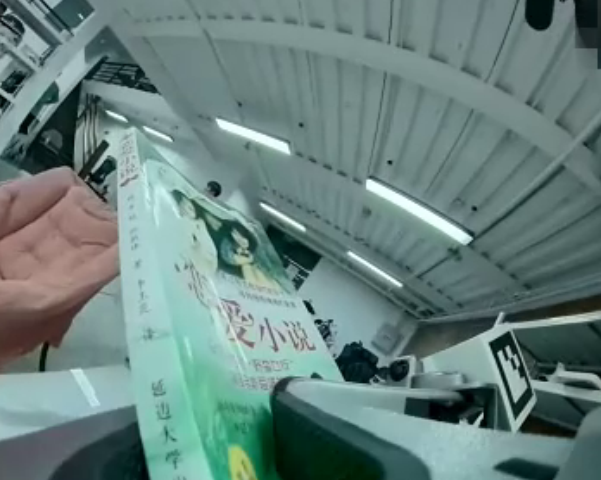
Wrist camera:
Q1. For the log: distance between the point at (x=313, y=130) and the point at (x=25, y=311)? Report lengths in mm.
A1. About 3417 mm.

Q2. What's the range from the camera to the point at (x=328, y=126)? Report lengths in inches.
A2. About 121.1 in.

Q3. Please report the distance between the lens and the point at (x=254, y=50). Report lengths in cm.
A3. About 248.7 cm.

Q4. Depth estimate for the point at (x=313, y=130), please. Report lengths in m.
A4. About 3.305 m.

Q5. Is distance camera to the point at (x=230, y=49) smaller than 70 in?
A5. No.

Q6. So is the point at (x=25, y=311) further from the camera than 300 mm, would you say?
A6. Yes.

